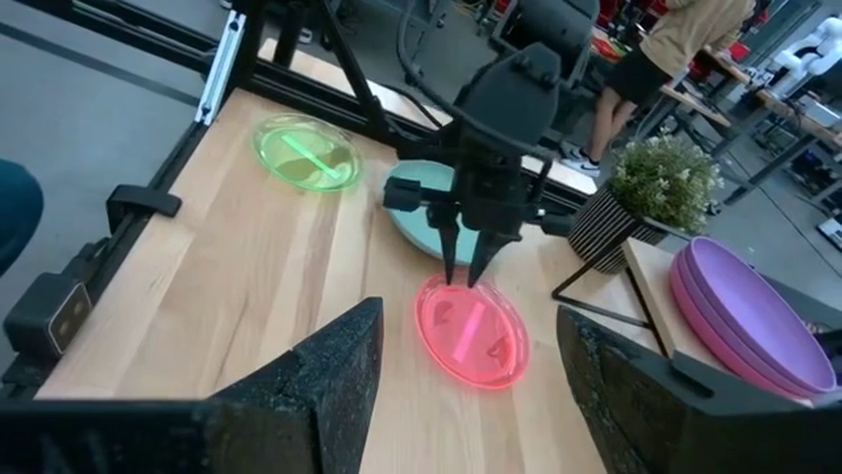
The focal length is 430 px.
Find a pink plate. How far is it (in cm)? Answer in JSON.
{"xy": [471, 329], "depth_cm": 51.8}
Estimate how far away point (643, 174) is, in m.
0.637
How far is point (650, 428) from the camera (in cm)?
6.8
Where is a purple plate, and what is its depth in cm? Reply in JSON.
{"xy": [750, 304], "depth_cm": 49.9}
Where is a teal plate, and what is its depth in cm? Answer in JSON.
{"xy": [428, 171], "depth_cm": 66.3}
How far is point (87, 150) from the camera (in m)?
1.393
